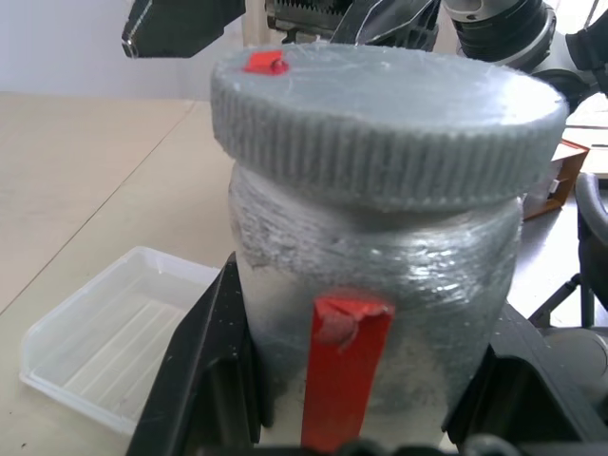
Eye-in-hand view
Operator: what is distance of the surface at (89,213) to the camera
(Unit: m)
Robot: about 0.382 metres
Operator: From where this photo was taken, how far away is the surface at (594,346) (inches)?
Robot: about 13.5 inches
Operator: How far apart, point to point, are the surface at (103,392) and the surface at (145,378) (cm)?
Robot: about 2.4 centimetres
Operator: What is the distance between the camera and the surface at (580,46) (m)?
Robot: about 0.272 metres
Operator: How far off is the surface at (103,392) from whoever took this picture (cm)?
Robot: about 22.1 centimetres
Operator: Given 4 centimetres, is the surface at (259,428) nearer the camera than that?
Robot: no
